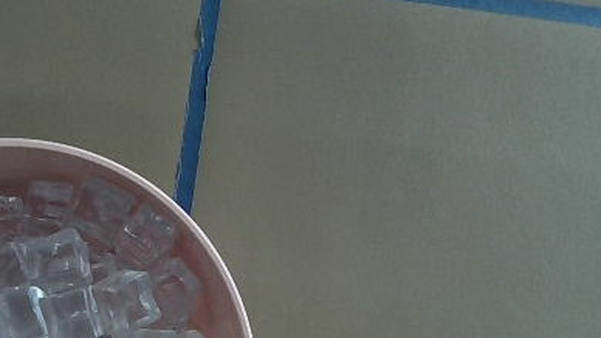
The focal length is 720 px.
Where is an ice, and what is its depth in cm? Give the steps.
Pixel: (146, 236)
Endpoints: (126, 223), (162, 255)
Span in the image = √((162 - 126)² + (255 - 223)²) = 48 px
Real span ≈ 2.2 cm
Depth = focal length × real span / span in the image = 720 × 2.2 / 48 = 33.0 cm
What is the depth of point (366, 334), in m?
0.39
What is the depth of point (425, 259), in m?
0.39
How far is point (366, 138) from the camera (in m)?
0.39
